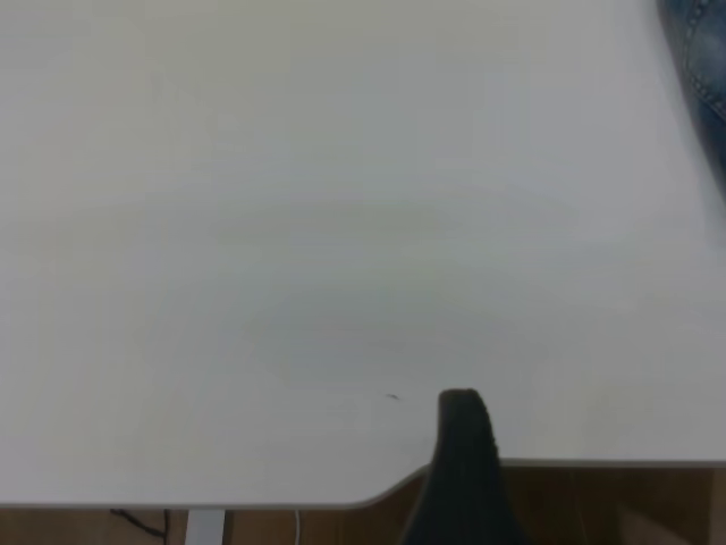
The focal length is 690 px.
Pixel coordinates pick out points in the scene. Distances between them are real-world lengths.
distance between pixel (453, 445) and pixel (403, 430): 28.1 cm.
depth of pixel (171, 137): 46.2 cm.
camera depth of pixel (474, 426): 10.9 cm.
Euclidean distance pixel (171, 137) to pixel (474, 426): 40.0 cm.
